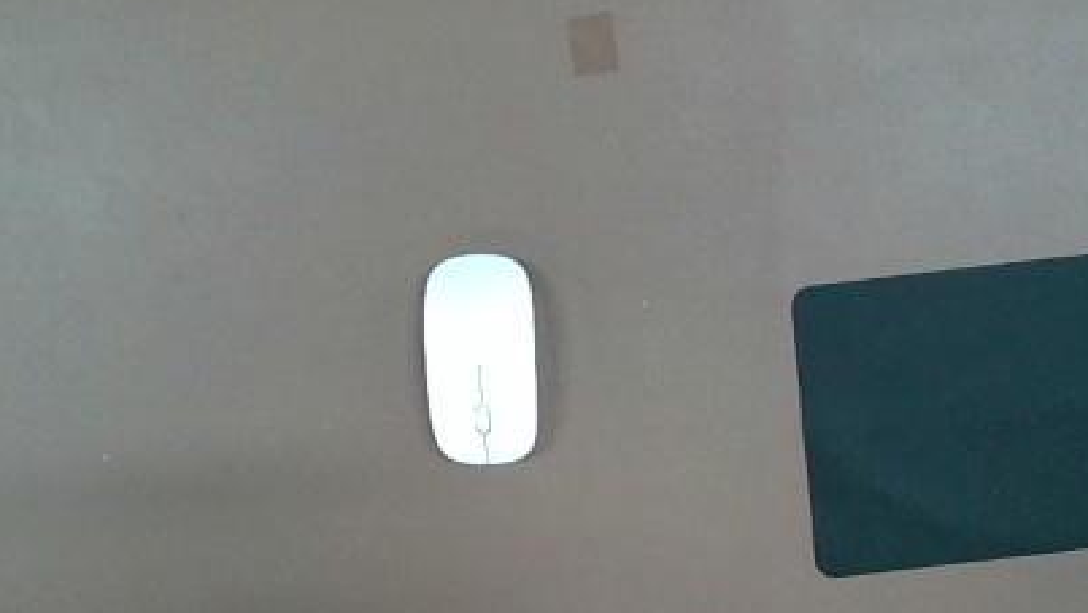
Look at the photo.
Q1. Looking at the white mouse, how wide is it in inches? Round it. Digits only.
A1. 2

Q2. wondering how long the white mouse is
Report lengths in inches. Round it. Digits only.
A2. 4

